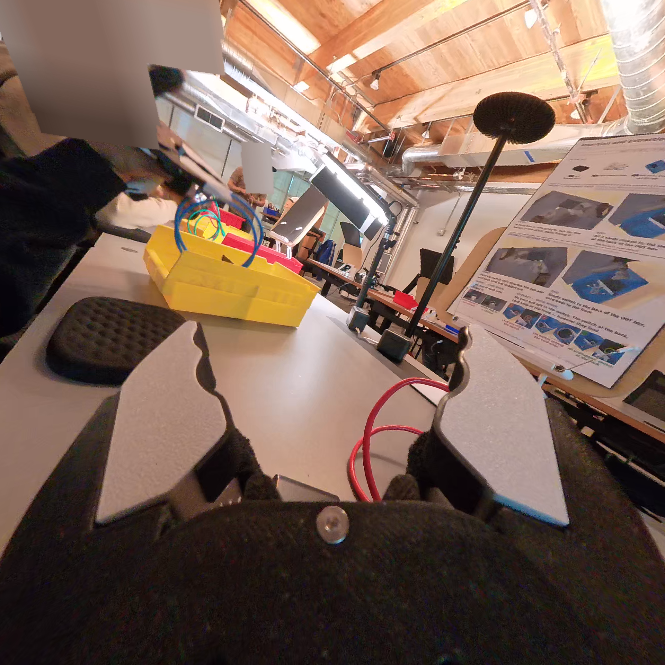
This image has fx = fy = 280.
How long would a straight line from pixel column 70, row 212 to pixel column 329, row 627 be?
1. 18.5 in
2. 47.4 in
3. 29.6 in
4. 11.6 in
1
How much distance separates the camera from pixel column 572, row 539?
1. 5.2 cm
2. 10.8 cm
1
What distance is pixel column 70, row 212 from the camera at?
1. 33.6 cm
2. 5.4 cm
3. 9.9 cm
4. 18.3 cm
1
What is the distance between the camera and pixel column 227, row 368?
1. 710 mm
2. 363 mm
2
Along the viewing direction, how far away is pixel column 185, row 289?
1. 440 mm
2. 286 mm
1
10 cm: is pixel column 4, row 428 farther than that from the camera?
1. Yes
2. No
1
